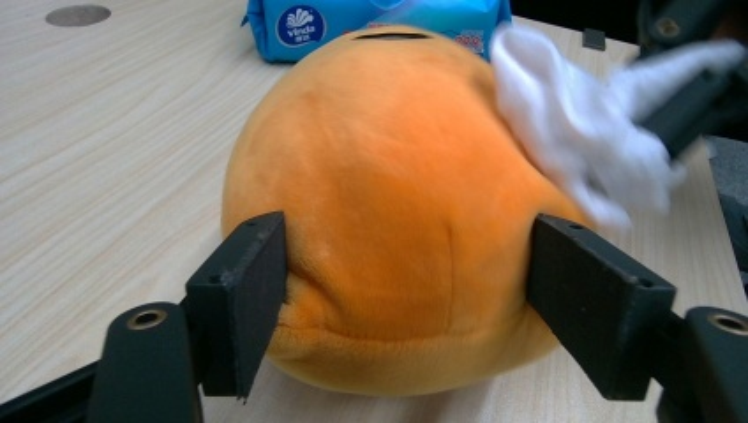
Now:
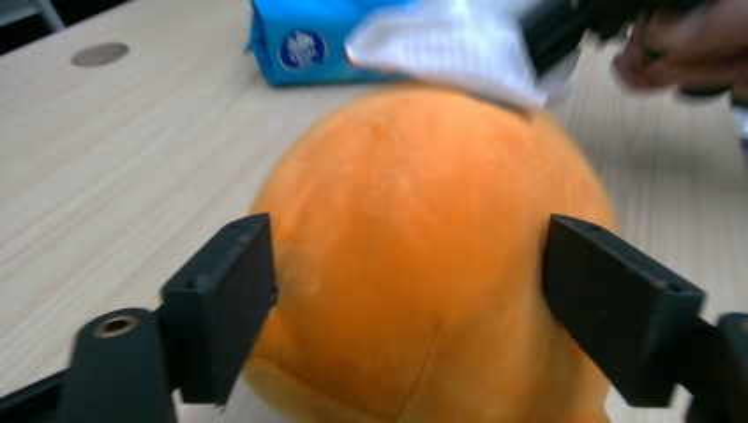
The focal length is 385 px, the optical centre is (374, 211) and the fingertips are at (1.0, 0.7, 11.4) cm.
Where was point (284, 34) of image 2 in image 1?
[284, 8]
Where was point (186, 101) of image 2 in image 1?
[176, 68]
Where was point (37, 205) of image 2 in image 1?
[11, 161]
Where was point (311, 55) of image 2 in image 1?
[309, 31]
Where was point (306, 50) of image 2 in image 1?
[304, 25]
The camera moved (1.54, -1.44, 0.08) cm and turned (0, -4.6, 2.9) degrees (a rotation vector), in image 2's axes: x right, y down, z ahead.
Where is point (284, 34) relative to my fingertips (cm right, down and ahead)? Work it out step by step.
Match in image 1: (284, 8)
Lens distortion: small
Without the rotation = (284, 8) rotated by (0, 4.6, -2.9) degrees = (306, 15)
Disparity in x = 306 − 284 = 22 px
Pixels from centre = 306 − 374 = -68 px
Depth = (focal length × move right − pixels from centre × move ahead) / disparity = (385 × 1.54 − (-68) × 0.08) / 22 = (592.9 − (-5.44)) / 22 = 598.34 / 22 = 27.2 cm
Right of the camera ≈ -6.4 cm
Down from the camera ≈ -12.7 cm
From the fingertips = (right, down, depth) − fingertips = (-6.4, -12.7, 27.2) − (1.0, 0.7, 11.4) = (-7.4, -13.4, 15.8) cm
Would closing now pinch that exact spot? no
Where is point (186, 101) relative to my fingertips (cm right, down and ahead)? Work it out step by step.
Match in image 1: (176, 68)
Lens distortion: small
Without the rotation = (176, 68) rotated by (0, 4.6, -2.9) degrees = (207, 82)
Disparity in x = 207 − 186 = 21 px
Pixels from centre = 207 − 374 = -167 px
Depth = (focal length × move right − pixels from centre × move ahead) / disparity = (385 × 1.54 − (-167) × 0.08) / 21 = (592.9 − (-13.36)) / 21 = 606.26 / 21 = 28.9 cm
Right of the camera ≈ -14.2 cm
Down from the camera ≈ -8.4 cm
From the fingertips = (right, down, depth) − fingertips = (-14.2, -8.4, 28.9) − (1.0, 0.7, 11.4) = (-15.2, -9.1, 17.5) cm
Would closing now pinch that exact spot? no
